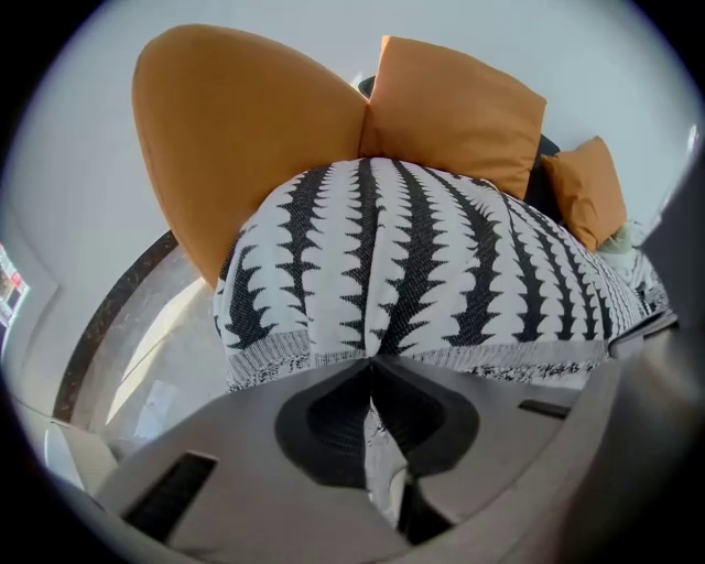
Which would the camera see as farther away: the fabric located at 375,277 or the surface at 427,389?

The fabric located at 375,277

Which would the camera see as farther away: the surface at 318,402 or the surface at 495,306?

The surface at 495,306

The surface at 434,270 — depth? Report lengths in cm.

12.2 cm

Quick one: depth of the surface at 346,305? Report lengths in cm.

11.4 cm

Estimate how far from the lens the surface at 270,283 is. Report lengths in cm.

11.6 cm

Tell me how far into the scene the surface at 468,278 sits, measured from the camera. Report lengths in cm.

12.2 cm

